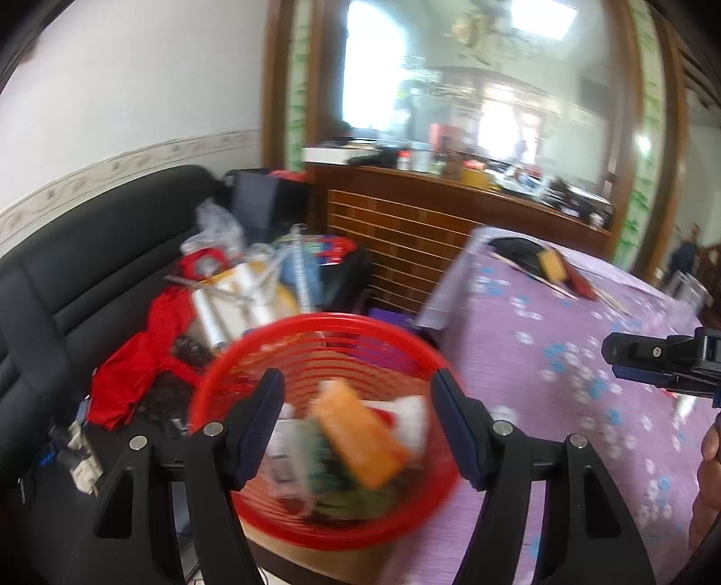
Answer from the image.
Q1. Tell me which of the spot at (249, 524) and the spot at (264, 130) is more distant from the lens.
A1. the spot at (264, 130)

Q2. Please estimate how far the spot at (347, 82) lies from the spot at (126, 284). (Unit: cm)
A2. approximately 120.0 cm

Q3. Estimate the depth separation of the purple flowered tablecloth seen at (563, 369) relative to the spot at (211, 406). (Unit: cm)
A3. approximately 9.3 cm

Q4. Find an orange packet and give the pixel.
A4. (361, 434)

